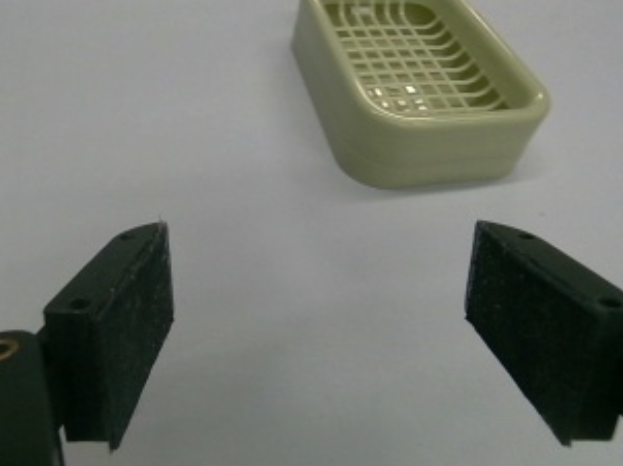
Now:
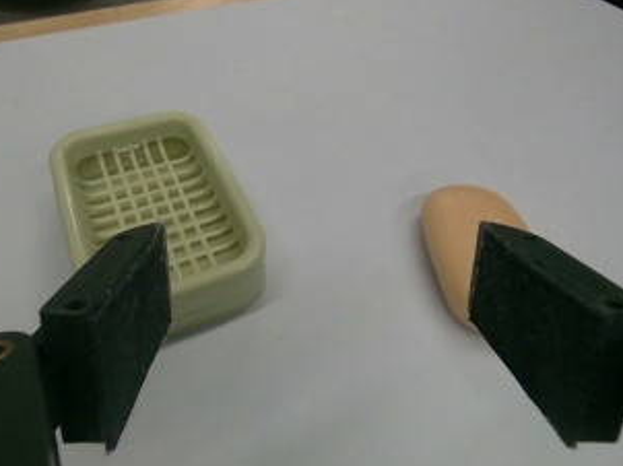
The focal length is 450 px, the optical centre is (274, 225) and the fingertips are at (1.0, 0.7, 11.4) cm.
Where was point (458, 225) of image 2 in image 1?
out of view
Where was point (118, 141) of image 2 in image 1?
out of view
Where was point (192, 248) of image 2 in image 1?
[449, 101]
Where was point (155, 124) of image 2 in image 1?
out of view
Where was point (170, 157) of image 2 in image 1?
[411, 23]
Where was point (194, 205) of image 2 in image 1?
[446, 67]
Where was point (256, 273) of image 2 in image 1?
[524, 134]
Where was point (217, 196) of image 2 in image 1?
[475, 62]
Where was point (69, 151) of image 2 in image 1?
out of view
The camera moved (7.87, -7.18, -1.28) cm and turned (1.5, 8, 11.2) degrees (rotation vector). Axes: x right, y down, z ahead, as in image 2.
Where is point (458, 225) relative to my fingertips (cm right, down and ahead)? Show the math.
Same point in image 1: out of view, so can't triangulate
Depth by eye ~ 23.2 cm
Right of the camera = (x - centre x) * depth / focal length = (458 - 274) * 23.2 / 450 = 9.5 cm
Down from the camera = (y - centre y) * depth / focal length = (225 - 225) * 23.2 / 450 = 0.0 cm
Offset = (right, down, depth) - fingertips = (9.5, 0.0, 23.2) - (1.0, 0.7, 11.4) = (8.5, -0.7, 11.8) cm
Would the fingertips close on that exact spot? no
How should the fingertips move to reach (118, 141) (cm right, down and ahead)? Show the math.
Same point in image 1: out of view, so can't triangulate
Depth by eye ~ 25.5 cm
Right of the camera = (x - centre x) * depth / focal length = (118 - 274) * 25.5 / 450 = -8.8 cm
Down from the camera = (y - centre y) * depth / focal length = (141 - 225) * 25.5 / 450 = -4.8 cm
Offset = (right, down, depth) - fingertips = (-8.8, -4.8, 25.5) - (1.0, 0.7, 11.4) = (-9.8, -5.5, 14.1) cm
Would the fingertips close on that exact spot? no
